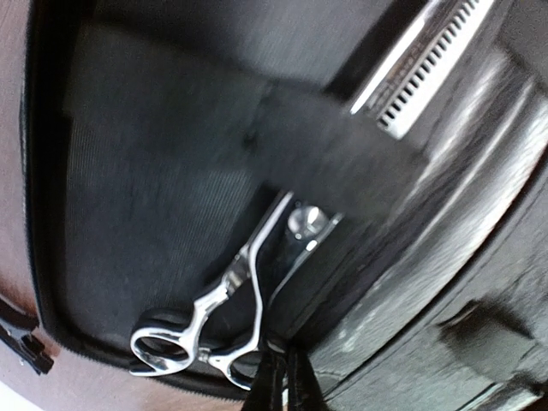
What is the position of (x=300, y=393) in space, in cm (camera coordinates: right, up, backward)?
(0.5, -4.7, -6.6)

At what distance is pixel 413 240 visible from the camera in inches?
2.53

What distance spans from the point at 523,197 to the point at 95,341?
150 mm

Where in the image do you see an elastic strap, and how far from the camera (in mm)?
[342, 158], 52 mm

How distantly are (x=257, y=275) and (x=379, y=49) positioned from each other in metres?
0.056

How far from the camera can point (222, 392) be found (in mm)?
100

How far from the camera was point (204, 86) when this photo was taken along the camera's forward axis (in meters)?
0.051

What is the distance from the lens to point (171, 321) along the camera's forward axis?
0.260 feet

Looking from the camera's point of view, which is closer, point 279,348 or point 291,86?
point 291,86

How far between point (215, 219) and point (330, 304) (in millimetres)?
39

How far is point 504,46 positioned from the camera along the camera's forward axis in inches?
1.61

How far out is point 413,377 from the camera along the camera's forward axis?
0.288 ft

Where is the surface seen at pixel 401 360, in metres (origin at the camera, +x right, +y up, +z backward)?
(0.042, -0.051, -0.086)

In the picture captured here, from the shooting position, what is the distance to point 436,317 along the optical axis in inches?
2.96

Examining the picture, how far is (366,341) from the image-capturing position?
0.085m

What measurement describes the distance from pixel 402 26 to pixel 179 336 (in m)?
0.096

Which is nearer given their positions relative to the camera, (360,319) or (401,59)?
(401,59)
